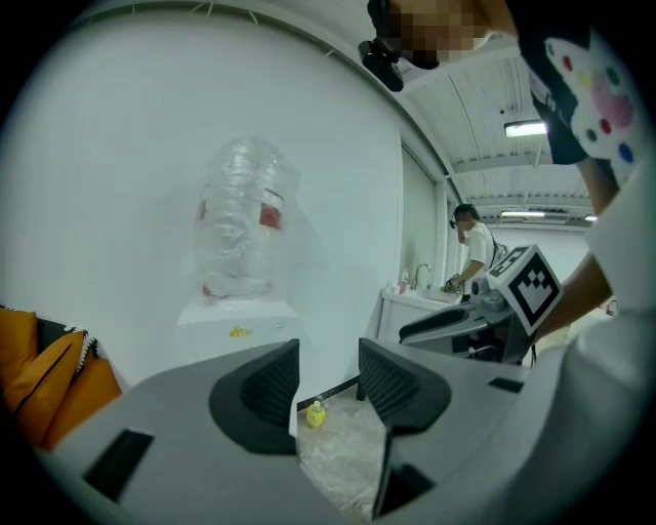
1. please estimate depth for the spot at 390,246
115 cm.
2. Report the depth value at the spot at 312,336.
79 cm.
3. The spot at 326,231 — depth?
80 cm.
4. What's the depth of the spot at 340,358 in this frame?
93 cm.
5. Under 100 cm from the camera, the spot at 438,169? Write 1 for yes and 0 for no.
0
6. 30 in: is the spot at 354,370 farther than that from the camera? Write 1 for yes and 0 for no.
1
